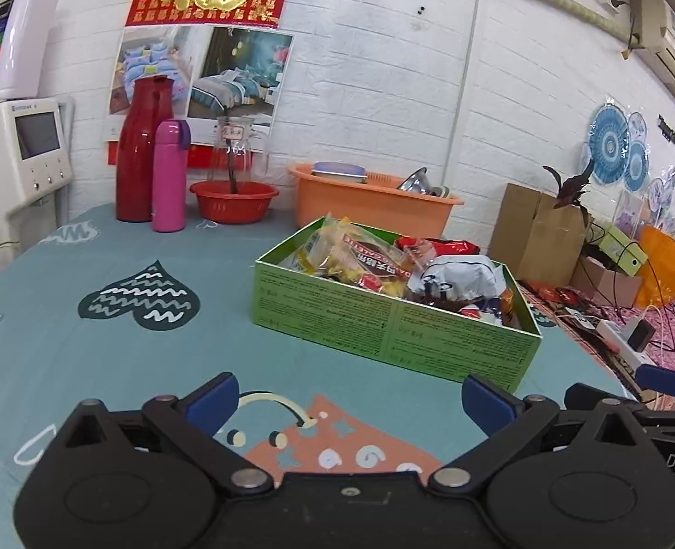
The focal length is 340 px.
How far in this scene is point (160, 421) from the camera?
0.074m

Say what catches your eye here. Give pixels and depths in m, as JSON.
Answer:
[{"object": "teal cloth", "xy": [88, 363], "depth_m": 0.235}, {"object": "red bowl", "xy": [234, 201], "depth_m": 0.598}, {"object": "red jug", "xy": [139, 148], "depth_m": 0.540}, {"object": "green cardboard box", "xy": [388, 321], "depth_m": 0.296}, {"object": "pink flask", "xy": [169, 176], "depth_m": 0.514}, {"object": "orange tub", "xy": [375, 206], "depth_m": 0.563}]

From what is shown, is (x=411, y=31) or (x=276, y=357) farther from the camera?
(x=411, y=31)

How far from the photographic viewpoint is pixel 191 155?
670 mm

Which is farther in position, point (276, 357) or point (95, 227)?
point (95, 227)

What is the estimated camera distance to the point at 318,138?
0.742 meters

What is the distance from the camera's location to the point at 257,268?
315mm

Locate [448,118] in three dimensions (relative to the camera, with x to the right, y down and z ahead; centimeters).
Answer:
(27.3, -39.8, 77.2)

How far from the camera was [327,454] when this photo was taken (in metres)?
0.209

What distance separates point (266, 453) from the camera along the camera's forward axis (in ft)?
0.660

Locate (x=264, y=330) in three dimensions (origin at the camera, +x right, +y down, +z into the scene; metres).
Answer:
(-0.073, 0.055, 0.334)

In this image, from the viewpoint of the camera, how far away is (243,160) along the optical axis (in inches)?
25.50

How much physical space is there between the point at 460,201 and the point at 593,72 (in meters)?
0.851

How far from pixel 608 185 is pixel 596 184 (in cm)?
8.3

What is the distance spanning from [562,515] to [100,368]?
0.313 meters

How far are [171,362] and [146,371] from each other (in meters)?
0.025

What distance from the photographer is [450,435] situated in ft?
0.778

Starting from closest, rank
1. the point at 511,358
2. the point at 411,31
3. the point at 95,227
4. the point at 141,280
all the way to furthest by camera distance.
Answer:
the point at 511,358 → the point at 141,280 → the point at 95,227 → the point at 411,31
